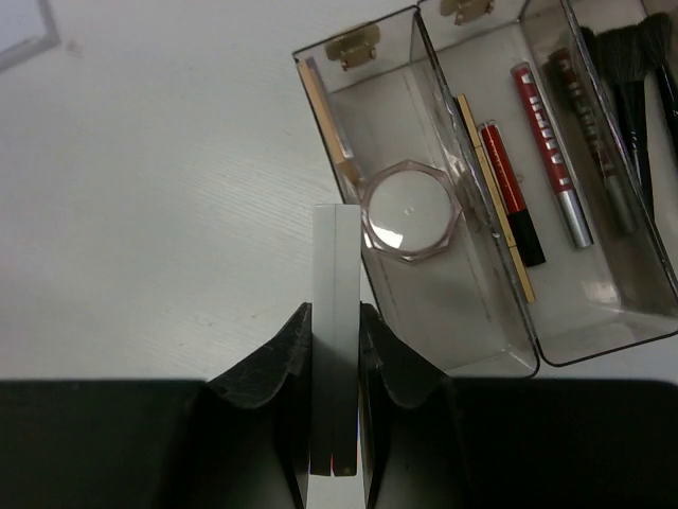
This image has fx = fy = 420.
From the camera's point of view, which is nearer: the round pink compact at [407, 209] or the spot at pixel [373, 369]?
Closer: the spot at pixel [373, 369]
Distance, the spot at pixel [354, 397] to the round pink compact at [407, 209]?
Looks like 18.0 cm.
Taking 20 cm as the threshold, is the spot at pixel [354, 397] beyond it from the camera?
no
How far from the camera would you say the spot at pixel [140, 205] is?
The camera is 33.1 cm from the spot at pixel [140, 205].
